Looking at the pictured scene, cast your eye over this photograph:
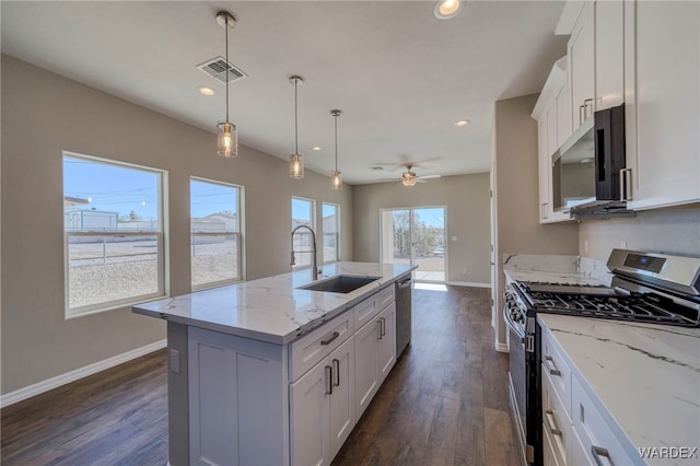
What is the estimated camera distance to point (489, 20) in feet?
6.00

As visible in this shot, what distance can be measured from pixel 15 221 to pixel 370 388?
3.10 m

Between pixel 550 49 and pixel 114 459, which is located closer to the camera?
pixel 114 459

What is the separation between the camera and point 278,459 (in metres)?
1.21

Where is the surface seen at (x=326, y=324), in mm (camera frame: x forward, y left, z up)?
(1474, 126, -491)

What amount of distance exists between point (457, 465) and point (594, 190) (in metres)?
1.69

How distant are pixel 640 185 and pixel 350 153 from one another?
417 centimetres

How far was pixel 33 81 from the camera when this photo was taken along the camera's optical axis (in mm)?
2291

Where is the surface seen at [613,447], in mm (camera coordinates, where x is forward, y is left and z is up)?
(643, -616, -504)

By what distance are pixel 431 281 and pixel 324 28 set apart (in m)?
6.21

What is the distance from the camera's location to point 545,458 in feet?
4.11

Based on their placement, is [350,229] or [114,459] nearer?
[114,459]

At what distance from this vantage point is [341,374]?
1626 millimetres

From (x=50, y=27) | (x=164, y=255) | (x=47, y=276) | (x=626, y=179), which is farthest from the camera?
(x=164, y=255)

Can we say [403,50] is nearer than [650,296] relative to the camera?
No

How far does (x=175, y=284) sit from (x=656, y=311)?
4114mm

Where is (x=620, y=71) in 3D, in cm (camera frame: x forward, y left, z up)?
(121, -120, 71)

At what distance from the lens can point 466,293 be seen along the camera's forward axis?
582cm

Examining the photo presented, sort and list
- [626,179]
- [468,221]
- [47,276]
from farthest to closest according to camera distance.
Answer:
[468,221], [47,276], [626,179]

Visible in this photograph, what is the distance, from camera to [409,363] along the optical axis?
9.18ft

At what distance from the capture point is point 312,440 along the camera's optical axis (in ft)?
4.43

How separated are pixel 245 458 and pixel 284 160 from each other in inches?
184

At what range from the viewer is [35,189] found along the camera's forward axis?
2305 mm
